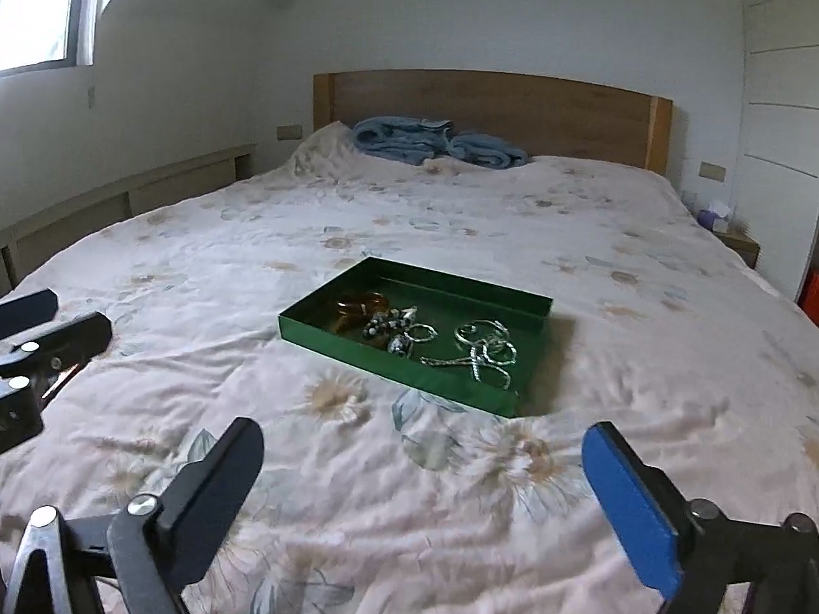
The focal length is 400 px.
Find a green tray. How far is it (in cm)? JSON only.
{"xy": [445, 300], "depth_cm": 59.3}
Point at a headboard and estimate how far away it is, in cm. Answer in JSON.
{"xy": [542, 114], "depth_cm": 171.9}
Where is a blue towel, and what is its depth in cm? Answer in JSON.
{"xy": [398, 138], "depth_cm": 160.8}
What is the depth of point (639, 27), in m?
1.446
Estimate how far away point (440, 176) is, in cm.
154.6
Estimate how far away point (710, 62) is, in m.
1.403
